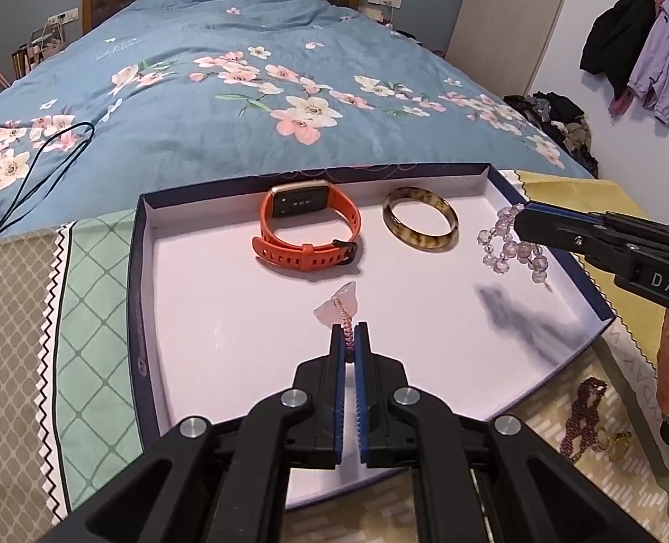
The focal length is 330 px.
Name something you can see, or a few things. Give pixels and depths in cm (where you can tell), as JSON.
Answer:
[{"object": "pink pendant chain", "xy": [342, 310]}, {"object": "tray", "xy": [142, 280], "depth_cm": 15.9}]

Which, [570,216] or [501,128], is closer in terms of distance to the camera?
[570,216]

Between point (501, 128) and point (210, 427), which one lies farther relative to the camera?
point (501, 128)

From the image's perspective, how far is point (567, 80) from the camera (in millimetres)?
1244

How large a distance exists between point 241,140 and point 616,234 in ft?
1.31

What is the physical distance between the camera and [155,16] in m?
0.97

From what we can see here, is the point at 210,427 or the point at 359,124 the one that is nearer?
the point at 210,427

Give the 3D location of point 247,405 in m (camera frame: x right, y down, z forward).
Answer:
(-0.043, 0.066, 0.146)

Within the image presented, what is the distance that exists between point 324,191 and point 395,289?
0.270 feet

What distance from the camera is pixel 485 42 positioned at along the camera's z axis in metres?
1.69

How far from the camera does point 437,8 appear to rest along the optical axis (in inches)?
69.81

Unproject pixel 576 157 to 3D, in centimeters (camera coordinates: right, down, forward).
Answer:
(117.6, -53.5, 119.6)

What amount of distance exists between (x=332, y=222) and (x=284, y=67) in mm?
596

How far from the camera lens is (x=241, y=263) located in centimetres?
19.7

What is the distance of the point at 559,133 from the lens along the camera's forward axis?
1.21m

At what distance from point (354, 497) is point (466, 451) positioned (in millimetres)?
89

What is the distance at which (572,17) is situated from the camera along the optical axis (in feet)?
3.32

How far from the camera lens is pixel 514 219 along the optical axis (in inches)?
6.40
